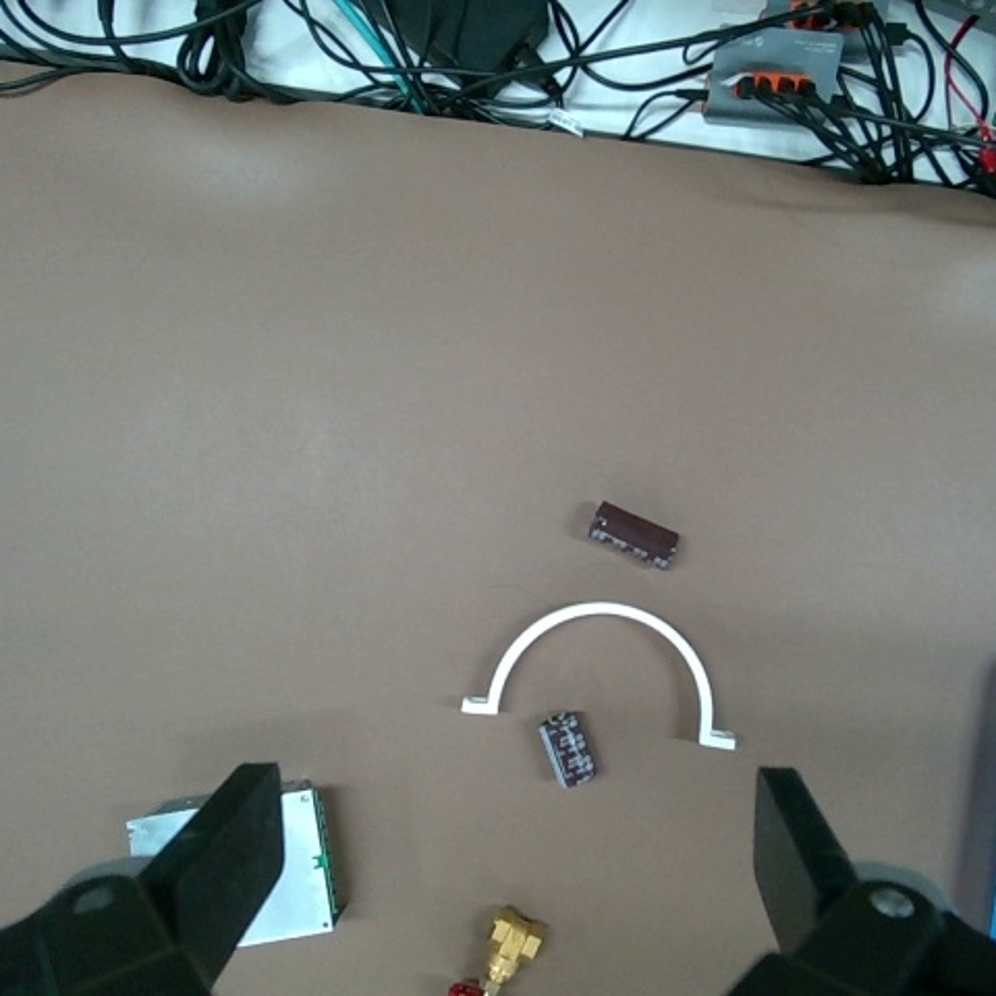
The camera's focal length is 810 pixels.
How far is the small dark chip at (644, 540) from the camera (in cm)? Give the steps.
Actual span ≈ 6.3 cm
Opposite edges: (595, 519), (675, 554)
Span in pixels = √((675 − 595)² + (554 − 519)²) = 87 px
Distance = focal length × actual span / span in pixels = 810 × 6.3 / 87 = 58.7 cm
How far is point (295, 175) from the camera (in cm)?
61.3
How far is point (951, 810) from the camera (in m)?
0.600
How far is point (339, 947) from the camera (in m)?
0.585
